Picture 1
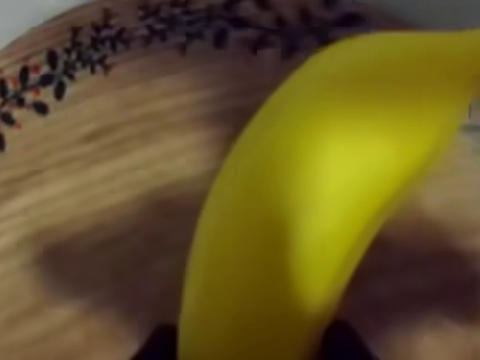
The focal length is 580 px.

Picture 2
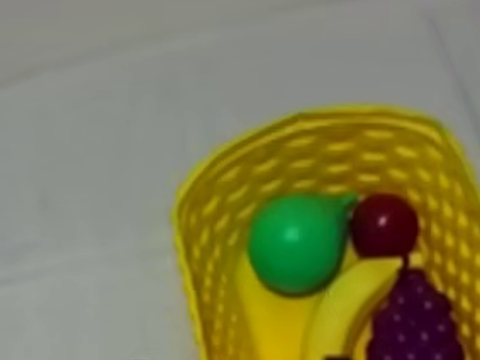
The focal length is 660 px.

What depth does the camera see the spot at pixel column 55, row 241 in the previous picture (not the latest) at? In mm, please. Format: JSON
{"value_mm": 214}
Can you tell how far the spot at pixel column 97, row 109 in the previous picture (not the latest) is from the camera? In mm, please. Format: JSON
{"value_mm": 205}
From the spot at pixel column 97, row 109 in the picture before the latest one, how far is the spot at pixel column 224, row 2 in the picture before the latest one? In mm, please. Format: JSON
{"value_mm": 59}
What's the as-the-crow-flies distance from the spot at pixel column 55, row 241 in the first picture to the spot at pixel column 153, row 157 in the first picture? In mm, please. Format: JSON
{"value_mm": 52}
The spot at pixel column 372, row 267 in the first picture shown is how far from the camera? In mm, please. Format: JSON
{"value_mm": 194}
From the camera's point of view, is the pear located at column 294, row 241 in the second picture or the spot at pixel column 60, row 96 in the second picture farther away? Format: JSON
{"value": "spot at pixel column 60, row 96 in the second picture"}
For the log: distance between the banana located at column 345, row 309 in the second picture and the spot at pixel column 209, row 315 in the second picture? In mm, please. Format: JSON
{"value_mm": 85}
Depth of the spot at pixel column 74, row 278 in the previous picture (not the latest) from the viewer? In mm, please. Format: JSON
{"value_mm": 214}
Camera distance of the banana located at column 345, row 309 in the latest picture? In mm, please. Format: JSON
{"value_mm": 399}
